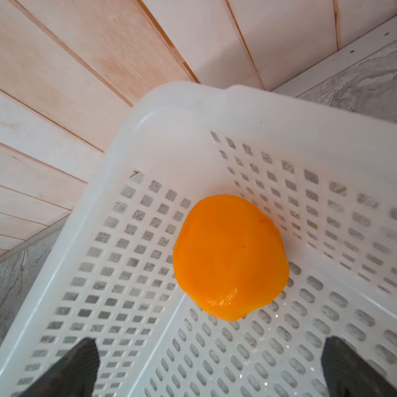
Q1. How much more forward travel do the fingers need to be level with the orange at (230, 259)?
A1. 4.9 cm

